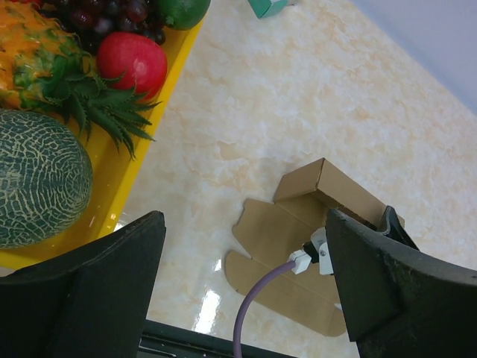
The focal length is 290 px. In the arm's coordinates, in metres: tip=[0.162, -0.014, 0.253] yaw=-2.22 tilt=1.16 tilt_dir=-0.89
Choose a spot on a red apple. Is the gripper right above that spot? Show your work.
Red apple: at (133, 63)
Spot straight below the gripper: (151, 234)
Gap right in the picture ≈ -0.047 m
Gap up in the picture ≈ 0.176 m
Picture right, in the arm's axes = (cos(yaw), sin(yaw)) = (cos(-2.22), sin(-2.22)) = (-0.605, -0.797)
Picture up, in the arm's axes = (-sin(yaw), cos(yaw)) = (0.797, -0.605)
Move = gap right × picture right + gap up × picture up = -0.047 × (-0.605, -0.797) + 0.176 × (0.797, -0.605) = (0.169, -0.069) m
Target = tip + move = (0.162, -0.014) + (0.169, -0.069) = (0.331, -0.083) m
Length of the move = √(0.169² + (-0.069)²) = 0.183 m
Lined up (within 0.02 m)? 0.183 ≥ 0.02, so no
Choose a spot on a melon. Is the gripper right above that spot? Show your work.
Melon: at (37, 179)
Spot straight below the gripper: (151, 234)
Gap right in the picture ≈ -0.108 m
Gap up in the picture ≈ 0.033 m
Picture right, in the arm's axes = (cos(yaw), sin(yaw)) = (cos(-2.22), sin(-2.22)) = (-0.605, -0.797)
Picture up, in the arm's axes = (-sin(yaw), cos(yaw)) = (0.797, -0.605)
Move = gap right × picture right + gap up × picture up = -0.108 × (-0.605, -0.797) + 0.033 × (0.797, -0.605) = (0.092, 0.066) m
Target = tip + move = (0.162, -0.014) + (0.092, 0.066) = (0.254, 0.052) m
Length of the move = √(0.092² + 0.066²) = 0.113 m
Lined up (within 0.02 m)? 0.113 ≥ 0.02, so no
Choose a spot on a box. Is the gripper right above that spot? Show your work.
Box: at (302, 216)
Spot straight below the gripper: (151, 234)
Gap right in the picture ≈ 0.234 m
Gap up in the picture ≈ 0.033 m
Picture right, in the arm's axes = (cos(yaw), sin(yaw)) = (cos(-2.22), sin(-2.22)) = (-0.605, -0.797)
Picture up, in the arm's axes = (-sin(yaw), cos(yaw)) = (0.797, -0.605)
Move = gap right × picture right + gap up × picture up = 0.234 × (-0.605, -0.797) + 0.033 × (0.797, -0.605) = (-0.115, -0.206) m
Target = tip + move = (0.162, -0.014) + (-0.115, -0.206) = (0.047, -0.220) m
Length of the move = √((-0.115)² + (-0.206)²) = 0.236 m
Lined up (within 0.02 m)? 0.236 ≥ 0.02, so no
